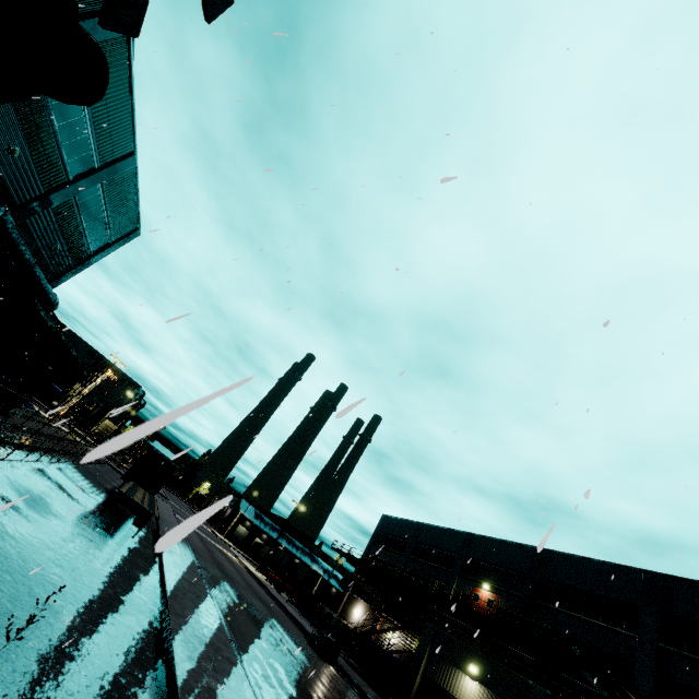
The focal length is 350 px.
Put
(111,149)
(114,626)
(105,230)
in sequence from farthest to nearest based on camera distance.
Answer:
(105,230) → (111,149) → (114,626)

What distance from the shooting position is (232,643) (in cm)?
1107

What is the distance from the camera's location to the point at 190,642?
884 cm

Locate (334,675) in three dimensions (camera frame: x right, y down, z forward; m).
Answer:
(-0.85, 18.77, 20.12)

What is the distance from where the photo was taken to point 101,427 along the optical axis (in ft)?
215

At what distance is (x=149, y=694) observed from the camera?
6711mm

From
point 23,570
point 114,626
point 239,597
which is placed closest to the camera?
point 23,570

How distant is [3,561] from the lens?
740 centimetres

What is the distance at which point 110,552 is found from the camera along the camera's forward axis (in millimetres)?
13141

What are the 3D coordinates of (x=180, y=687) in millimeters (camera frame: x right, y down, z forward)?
(-3159, 6328, 6543)

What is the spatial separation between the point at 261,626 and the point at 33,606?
1537cm

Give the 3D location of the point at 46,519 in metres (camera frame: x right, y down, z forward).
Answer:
(-9.99, 5.60, 11.52)

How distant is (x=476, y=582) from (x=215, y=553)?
2601 cm

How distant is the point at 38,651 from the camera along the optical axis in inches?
225

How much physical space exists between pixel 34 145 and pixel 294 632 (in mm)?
31785

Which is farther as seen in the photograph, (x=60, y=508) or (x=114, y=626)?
(x=60, y=508)

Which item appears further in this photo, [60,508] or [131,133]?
[131,133]

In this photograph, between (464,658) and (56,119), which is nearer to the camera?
(56,119)

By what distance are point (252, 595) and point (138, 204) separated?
3036 cm

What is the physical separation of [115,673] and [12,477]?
889 cm

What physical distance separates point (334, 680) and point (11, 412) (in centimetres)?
2634

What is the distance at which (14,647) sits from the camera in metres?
5.43

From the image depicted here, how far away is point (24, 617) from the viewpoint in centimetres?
623
